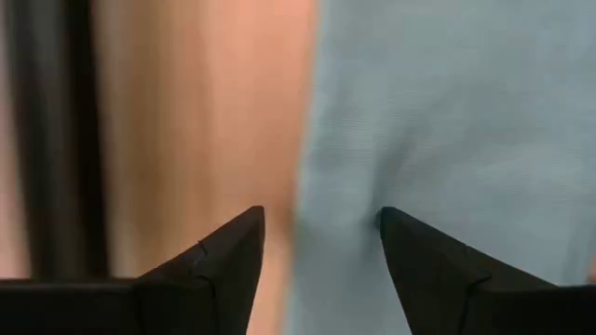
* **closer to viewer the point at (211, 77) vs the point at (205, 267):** the point at (205, 267)
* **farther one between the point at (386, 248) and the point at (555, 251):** the point at (555, 251)
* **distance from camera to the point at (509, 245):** 12 cm
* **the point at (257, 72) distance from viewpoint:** 11 cm
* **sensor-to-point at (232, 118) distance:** 11 cm
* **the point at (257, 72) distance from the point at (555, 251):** 14 cm
